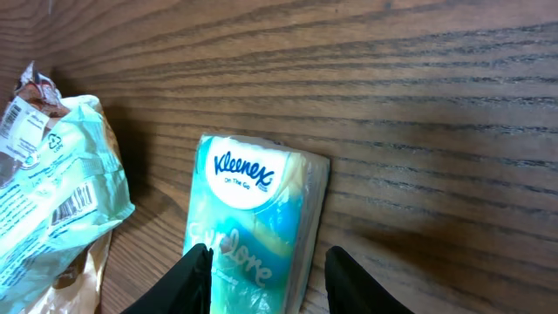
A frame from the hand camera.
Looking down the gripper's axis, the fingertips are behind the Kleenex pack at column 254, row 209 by 1.4 cm.
